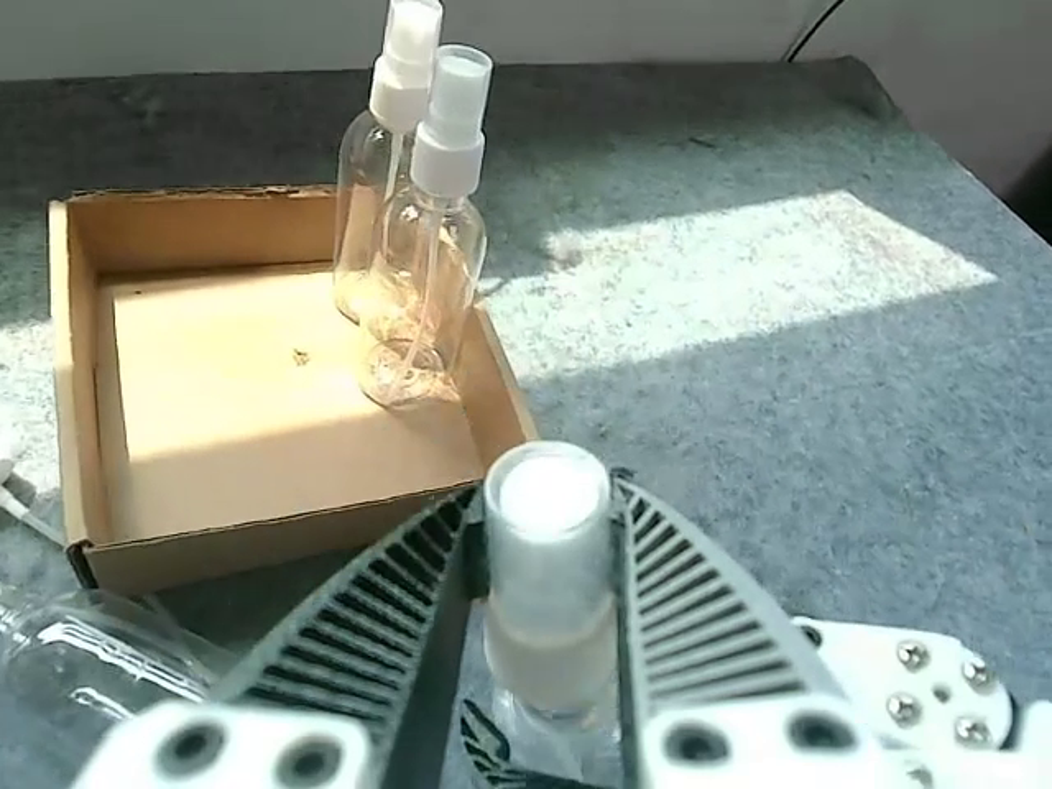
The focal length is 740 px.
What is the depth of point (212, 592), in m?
0.253
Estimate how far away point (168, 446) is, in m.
0.277
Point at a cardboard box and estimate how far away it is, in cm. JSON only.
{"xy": [224, 447], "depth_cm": 28.3}
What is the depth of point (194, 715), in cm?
7.9
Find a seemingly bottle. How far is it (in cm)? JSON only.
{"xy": [429, 239], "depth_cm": 26.2}
